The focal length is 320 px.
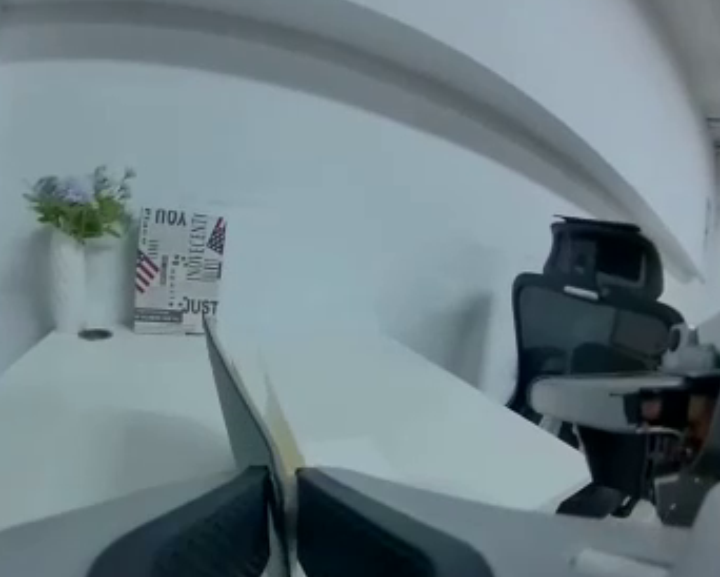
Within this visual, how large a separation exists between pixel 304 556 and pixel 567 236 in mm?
987

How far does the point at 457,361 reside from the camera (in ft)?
3.517

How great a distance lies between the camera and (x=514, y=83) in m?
0.793

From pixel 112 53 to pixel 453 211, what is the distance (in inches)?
37.55

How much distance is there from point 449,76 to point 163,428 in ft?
3.344

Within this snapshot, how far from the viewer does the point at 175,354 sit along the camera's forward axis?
48.2cm

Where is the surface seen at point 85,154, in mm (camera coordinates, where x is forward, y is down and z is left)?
(469, -291, 535)

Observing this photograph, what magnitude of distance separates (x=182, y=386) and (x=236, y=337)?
259 millimetres

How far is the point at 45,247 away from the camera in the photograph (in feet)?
1.473

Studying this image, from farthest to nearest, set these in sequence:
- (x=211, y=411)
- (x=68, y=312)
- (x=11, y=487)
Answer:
(x=68, y=312) > (x=211, y=411) > (x=11, y=487)

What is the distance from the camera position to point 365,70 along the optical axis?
0.750 metres

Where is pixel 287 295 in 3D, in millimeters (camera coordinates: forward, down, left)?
(735, 16, 170)

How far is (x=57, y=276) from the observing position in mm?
404

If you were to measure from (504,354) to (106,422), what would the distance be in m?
1.261

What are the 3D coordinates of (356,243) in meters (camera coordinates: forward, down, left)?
(0.808, -0.114, 0.006)

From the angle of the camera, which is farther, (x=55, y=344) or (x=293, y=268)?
(x=293, y=268)

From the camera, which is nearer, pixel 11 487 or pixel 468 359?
pixel 11 487

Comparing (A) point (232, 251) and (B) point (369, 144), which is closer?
(A) point (232, 251)

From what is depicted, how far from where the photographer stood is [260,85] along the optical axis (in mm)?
630

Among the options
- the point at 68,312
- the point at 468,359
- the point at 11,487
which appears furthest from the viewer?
the point at 468,359

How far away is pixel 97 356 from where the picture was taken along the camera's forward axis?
0.393 m

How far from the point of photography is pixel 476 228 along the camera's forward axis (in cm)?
101.3

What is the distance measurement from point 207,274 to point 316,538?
0.596 metres
